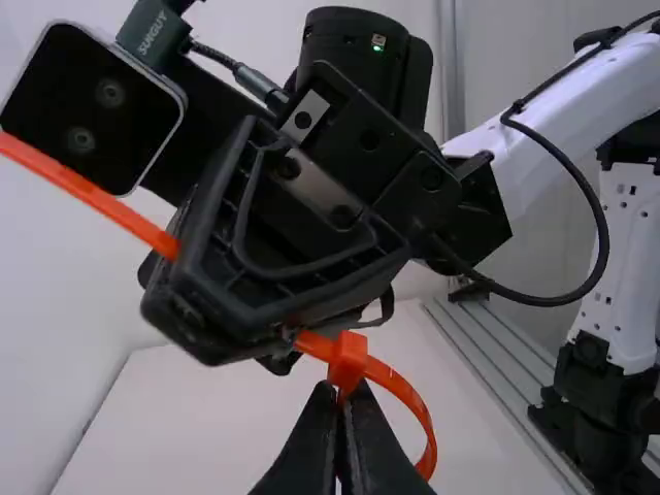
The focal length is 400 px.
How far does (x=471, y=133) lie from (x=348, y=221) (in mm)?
201

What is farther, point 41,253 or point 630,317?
point 41,253

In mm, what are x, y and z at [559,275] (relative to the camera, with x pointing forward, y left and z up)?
(1020, -562, -62)

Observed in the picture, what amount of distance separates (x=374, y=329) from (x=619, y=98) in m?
0.67

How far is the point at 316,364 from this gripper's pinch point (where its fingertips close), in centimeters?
71.8

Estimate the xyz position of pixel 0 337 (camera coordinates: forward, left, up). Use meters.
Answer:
(0.557, 0.473, -0.121)

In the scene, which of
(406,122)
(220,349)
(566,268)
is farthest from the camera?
(566,268)

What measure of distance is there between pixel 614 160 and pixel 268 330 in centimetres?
40.6

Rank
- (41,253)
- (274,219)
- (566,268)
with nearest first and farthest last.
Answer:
(274,219) < (41,253) < (566,268)

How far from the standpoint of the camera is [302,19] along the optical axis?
761 mm

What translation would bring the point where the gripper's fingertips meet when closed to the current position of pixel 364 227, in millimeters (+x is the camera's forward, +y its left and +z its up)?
(27, -7, 42)

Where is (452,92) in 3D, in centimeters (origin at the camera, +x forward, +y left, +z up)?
(82.5, -23.3, 32.8)

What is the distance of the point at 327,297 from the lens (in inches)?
3.45

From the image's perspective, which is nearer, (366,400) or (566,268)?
(366,400)

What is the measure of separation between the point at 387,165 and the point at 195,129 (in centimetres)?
7.4

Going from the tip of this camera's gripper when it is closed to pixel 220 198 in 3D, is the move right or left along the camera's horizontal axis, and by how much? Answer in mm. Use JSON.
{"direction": "left", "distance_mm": 25}

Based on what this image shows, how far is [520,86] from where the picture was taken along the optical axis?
843 millimetres

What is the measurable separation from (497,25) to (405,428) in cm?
77.3

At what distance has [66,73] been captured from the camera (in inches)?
4.79

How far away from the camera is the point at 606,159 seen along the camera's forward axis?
36.6 centimetres

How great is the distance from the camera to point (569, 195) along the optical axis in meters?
0.94

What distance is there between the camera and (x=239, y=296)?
0.07 metres

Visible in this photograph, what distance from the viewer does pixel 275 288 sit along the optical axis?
3.00 inches

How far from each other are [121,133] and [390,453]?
0.422 feet

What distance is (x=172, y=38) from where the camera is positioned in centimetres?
13.2

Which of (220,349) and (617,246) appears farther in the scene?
(617,246)

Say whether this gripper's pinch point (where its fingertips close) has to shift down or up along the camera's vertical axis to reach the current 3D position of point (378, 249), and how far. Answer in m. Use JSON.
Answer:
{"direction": "up", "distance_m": 0.035}
